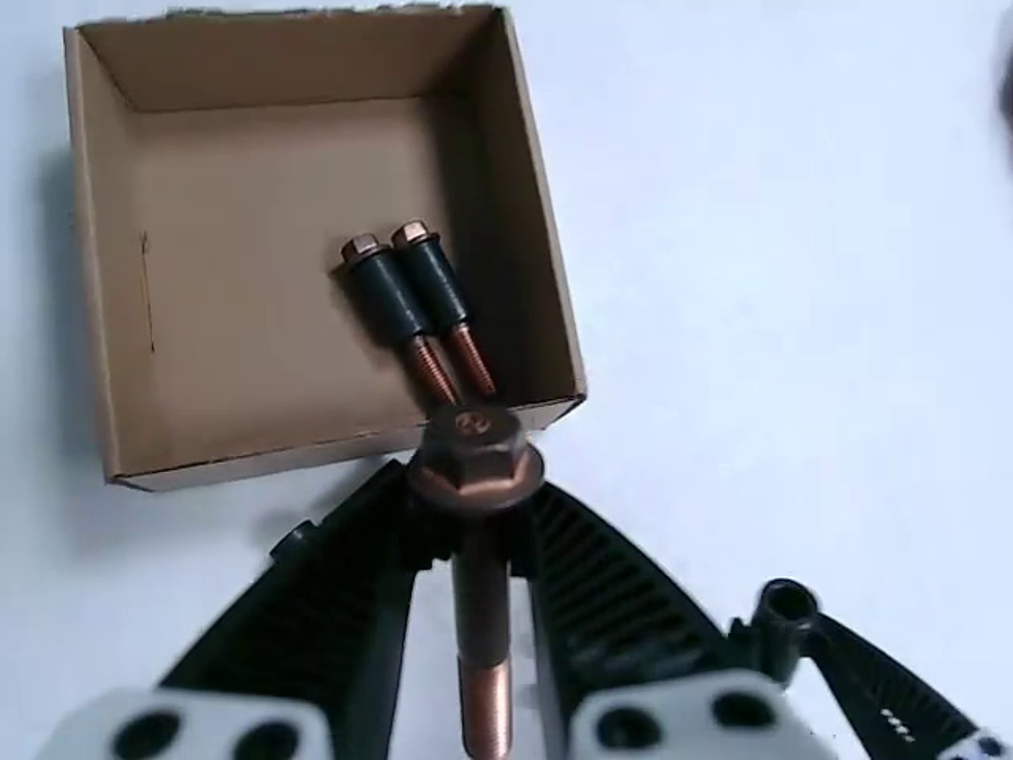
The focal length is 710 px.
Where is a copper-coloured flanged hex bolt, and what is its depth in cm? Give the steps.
Pixel: (423, 260)
Edges: (432, 318), (467, 302)
Size in pixels = √((467 − 432)² + (318 − 302)²) = 38 px
Physical size ≈ 1.6 cm
Distance = focal length × physical size ÷ size in pixels = 710 × 1.6 ÷ 38 = 29.9 cm
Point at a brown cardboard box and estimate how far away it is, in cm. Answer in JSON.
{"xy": [250, 141], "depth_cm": 31.7}
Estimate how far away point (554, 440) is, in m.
0.305
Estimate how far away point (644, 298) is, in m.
0.330
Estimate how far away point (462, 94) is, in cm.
33.0
